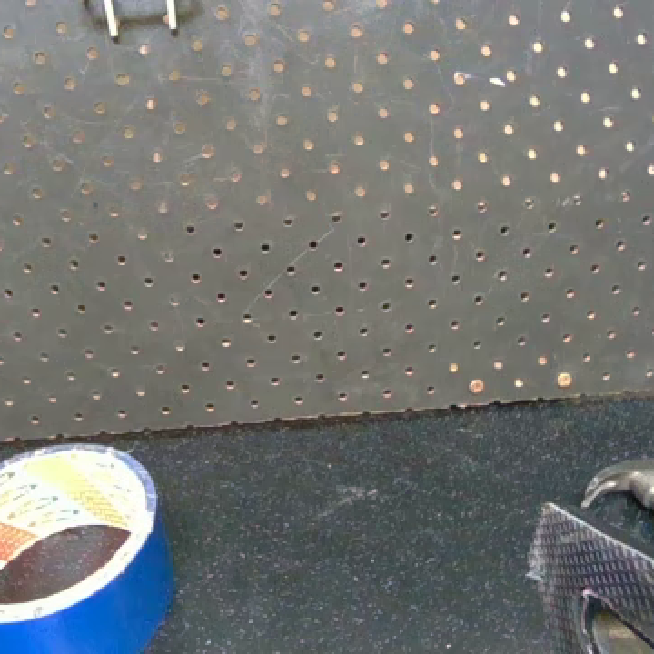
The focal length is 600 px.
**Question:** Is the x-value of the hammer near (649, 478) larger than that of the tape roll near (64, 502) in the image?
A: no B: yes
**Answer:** B

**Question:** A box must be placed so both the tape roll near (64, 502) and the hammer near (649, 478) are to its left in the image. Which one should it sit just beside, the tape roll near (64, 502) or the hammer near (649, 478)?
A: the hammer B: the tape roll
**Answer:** A

